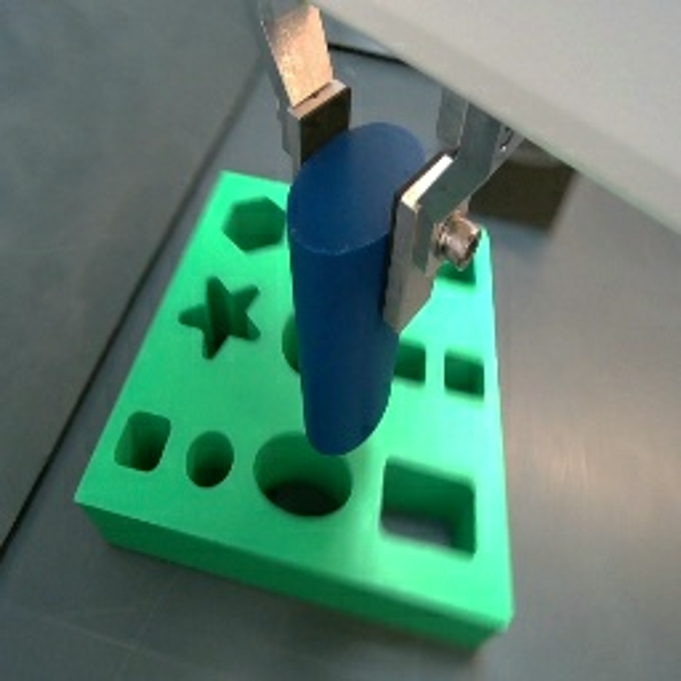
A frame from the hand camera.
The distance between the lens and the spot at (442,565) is 21 centimeters.
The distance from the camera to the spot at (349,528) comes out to 22 centimeters.
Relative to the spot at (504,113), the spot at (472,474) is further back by 17 centimeters.
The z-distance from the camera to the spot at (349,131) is 14 centimeters.
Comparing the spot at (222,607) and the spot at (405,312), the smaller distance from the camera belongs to the spot at (405,312).
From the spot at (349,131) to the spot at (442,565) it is 17 centimeters.
